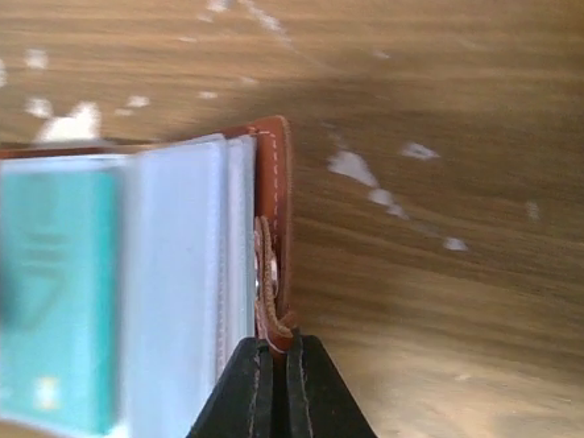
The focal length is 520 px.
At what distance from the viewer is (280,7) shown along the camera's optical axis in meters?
0.155

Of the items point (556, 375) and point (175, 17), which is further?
point (175, 17)

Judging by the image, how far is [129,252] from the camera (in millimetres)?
162

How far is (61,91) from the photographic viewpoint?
18.8 cm

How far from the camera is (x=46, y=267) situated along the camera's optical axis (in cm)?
17.3

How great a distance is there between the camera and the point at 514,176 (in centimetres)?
13.2

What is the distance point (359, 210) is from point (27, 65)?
144mm

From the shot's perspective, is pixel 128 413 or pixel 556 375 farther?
pixel 128 413

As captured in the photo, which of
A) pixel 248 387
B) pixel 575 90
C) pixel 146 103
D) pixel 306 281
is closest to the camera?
pixel 248 387

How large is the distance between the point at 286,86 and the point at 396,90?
3.3cm

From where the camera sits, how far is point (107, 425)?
0.166 meters

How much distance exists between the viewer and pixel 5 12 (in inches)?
7.84

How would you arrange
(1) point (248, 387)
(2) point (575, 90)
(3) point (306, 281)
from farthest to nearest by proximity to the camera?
1. (3) point (306, 281)
2. (2) point (575, 90)
3. (1) point (248, 387)

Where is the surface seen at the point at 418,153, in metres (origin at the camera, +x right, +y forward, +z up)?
(0.034, 0.141, 0.018)

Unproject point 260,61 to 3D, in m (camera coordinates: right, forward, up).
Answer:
(-0.010, 0.158, 0.049)

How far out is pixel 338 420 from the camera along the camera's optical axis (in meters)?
0.065

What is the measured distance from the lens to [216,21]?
0.535 ft

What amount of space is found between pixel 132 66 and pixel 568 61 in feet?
0.441

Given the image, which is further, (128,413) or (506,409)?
(128,413)

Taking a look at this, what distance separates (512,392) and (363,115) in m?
0.082

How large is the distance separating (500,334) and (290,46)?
99 mm

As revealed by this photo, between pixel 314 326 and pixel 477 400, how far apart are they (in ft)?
0.155

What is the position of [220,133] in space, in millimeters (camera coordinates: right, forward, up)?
(-23, 162, 27)
